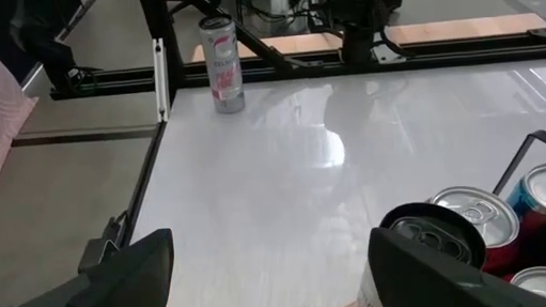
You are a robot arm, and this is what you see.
Input: would 280 mm of forward travel leave the gripper short of the can at x=477, y=203
Return a boolean.
Output: False
Input: How far to the left or right of where the gripper is pointing is the can at x=477, y=203? Tell me briefly.
Output: Relative to the jaws, the side-to-side position of the can at x=477, y=203 is 160 mm right.
